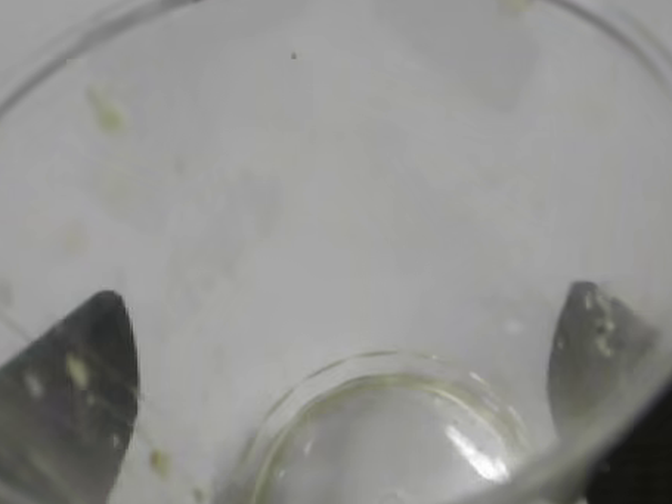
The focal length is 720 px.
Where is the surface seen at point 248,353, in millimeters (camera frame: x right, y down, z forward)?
(-19, 22, 161)

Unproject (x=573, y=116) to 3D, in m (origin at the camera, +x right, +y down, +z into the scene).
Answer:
(0.064, -0.037, 0.192)

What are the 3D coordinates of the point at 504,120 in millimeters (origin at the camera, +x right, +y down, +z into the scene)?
(46, -36, 195)

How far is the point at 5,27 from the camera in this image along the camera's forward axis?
0.856 ft

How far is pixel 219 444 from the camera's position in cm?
15.0

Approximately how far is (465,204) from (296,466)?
0.07 m

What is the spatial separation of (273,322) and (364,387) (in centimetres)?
2.7

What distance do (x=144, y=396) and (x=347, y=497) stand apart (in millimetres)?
49

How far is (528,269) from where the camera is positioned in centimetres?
16.4

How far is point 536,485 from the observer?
13.4 centimetres

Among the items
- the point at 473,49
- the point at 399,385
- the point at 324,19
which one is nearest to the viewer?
the point at 399,385

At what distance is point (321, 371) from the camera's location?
15.6 centimetres

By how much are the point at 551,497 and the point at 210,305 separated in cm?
8.4

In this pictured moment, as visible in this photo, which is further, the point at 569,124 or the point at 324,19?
the point at 324,19

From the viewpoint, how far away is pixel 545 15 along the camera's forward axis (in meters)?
0.22

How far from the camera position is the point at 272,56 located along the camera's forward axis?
227 millimetres

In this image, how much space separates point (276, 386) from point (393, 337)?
27 mm

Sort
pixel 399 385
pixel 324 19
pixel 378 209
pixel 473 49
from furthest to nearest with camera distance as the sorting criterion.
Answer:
pixel 324 19, pixel 473 49, pixel 378 209, pixel 399 385

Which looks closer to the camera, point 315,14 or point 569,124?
point 569,124

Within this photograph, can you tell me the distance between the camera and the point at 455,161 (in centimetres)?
18.7

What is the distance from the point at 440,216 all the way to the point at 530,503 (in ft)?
0.23

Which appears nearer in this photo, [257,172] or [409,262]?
[409,262]

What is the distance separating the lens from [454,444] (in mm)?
142
